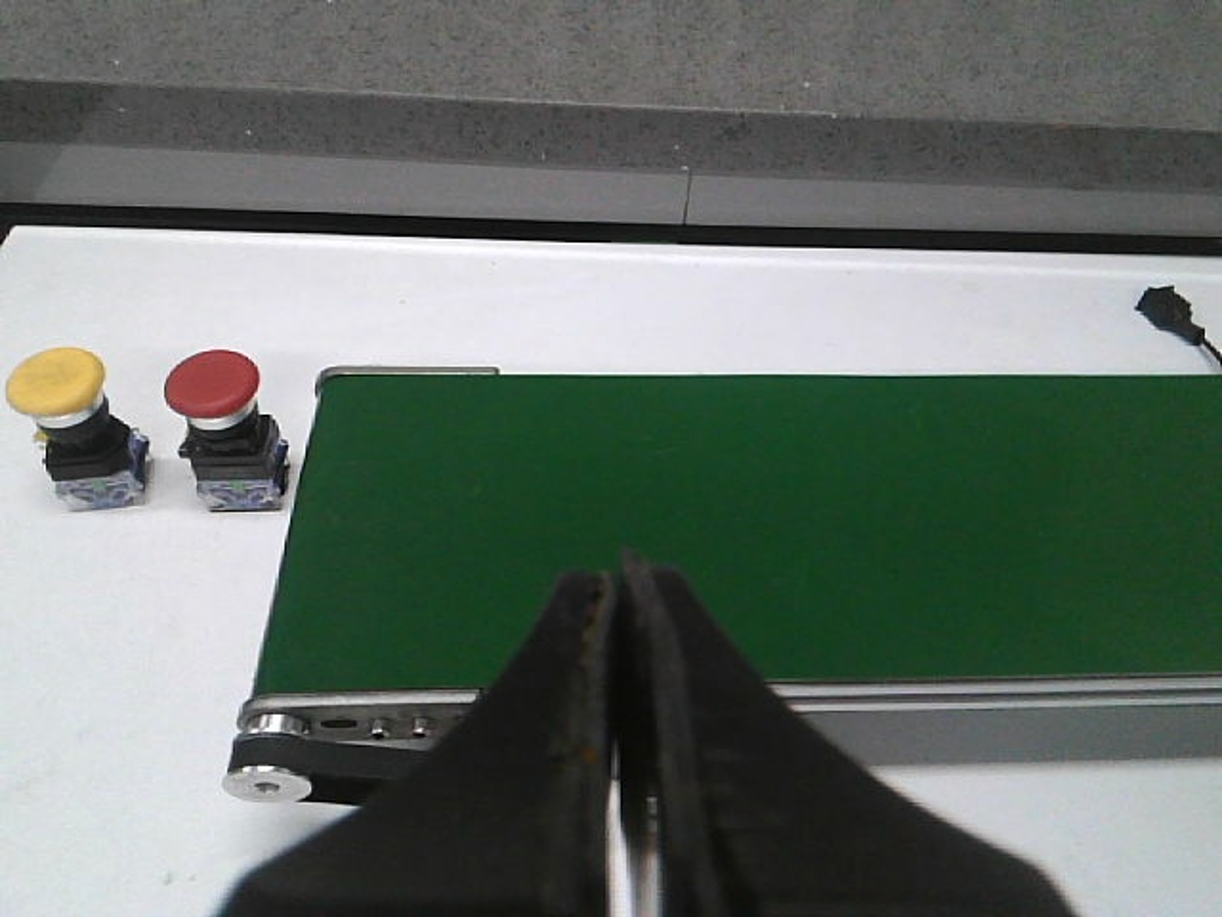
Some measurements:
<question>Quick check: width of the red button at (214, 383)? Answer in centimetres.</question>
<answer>Somewhere near 3.7cm.</answer>
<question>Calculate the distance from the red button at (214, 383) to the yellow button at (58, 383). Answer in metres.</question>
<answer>It comes to 0.063m.</answer>
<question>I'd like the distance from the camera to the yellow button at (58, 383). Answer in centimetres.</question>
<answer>That's 39.6cm.</answer>
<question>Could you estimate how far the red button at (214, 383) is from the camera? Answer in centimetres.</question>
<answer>Its depth is about 40.1cm.</answer>
